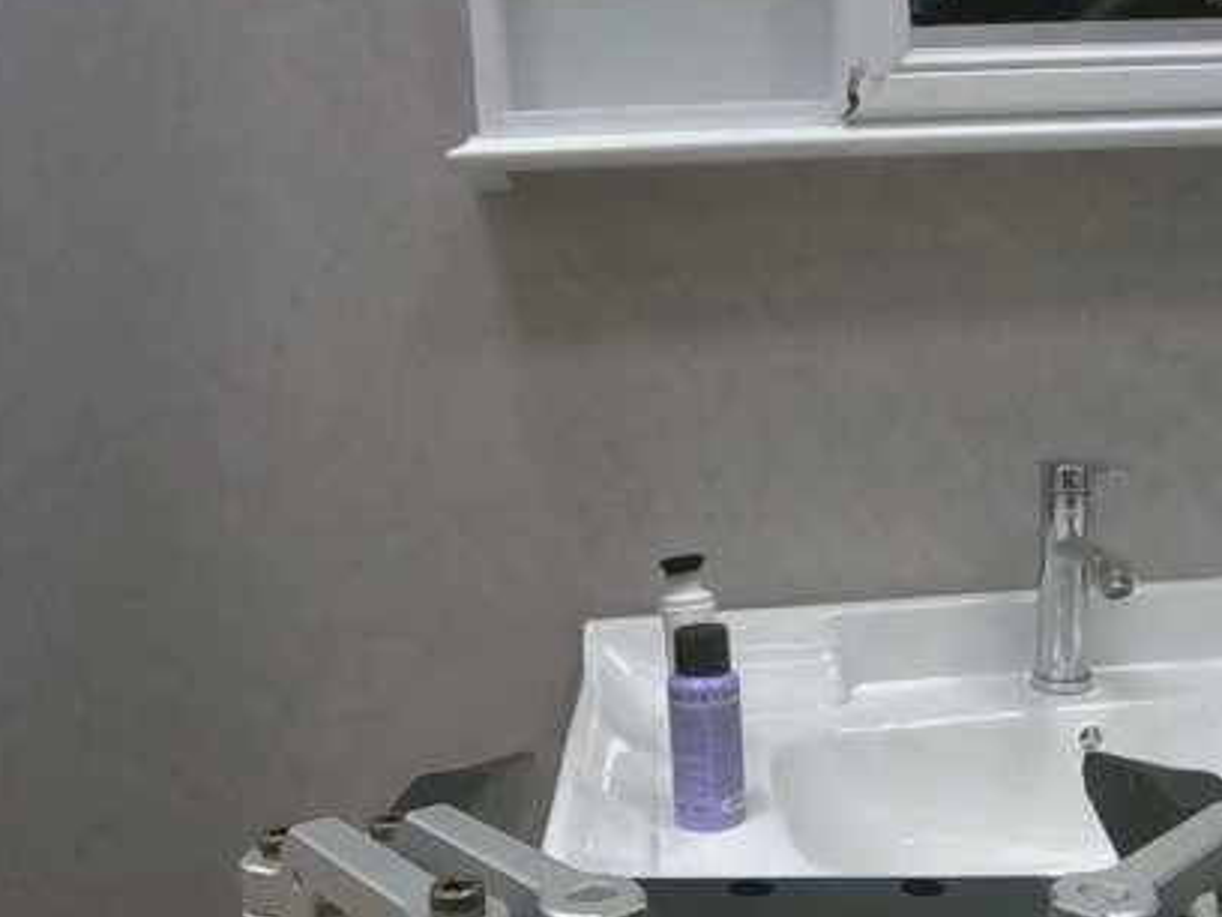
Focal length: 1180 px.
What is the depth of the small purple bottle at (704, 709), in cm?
72.2
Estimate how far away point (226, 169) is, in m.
0.964
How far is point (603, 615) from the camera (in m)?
1.027
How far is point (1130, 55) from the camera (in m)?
0.887
